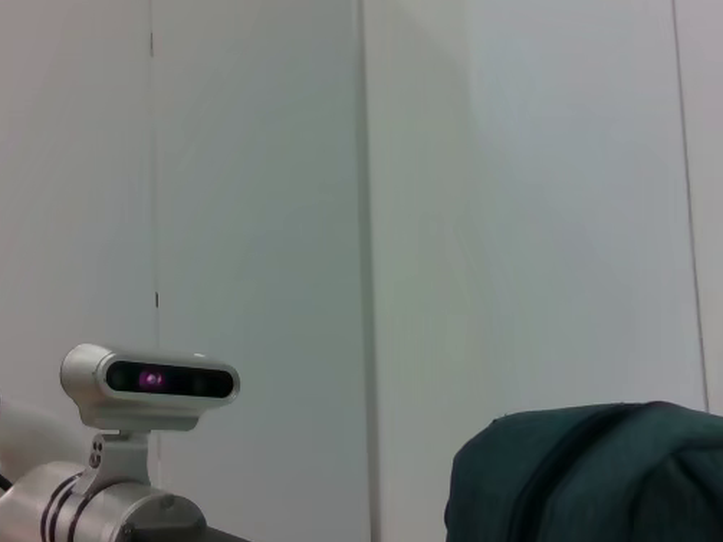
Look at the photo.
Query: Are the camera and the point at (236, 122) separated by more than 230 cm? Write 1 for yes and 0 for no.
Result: 0
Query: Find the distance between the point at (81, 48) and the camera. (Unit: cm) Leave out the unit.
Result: 155.0
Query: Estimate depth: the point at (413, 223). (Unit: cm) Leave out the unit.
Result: 139.3
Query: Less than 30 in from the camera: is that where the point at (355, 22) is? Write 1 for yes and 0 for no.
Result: 0
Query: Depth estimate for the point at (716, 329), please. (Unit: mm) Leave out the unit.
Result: 784
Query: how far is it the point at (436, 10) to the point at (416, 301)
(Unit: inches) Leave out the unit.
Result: 17.5
